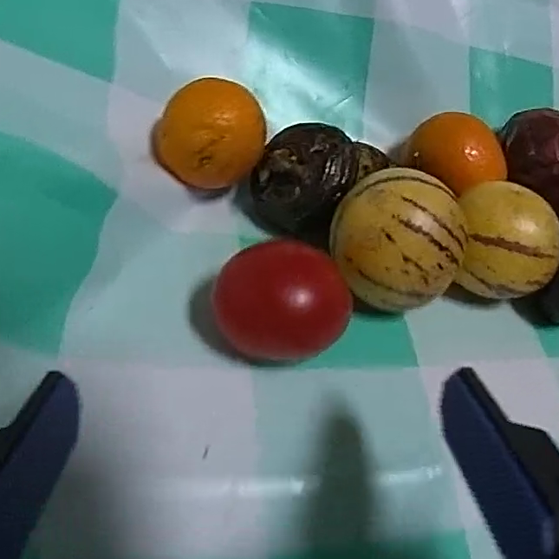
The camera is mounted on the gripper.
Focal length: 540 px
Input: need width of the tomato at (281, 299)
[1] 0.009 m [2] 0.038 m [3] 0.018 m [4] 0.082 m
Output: 2
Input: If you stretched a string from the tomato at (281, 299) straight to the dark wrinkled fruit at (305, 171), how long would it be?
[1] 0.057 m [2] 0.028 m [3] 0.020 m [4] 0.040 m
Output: 1
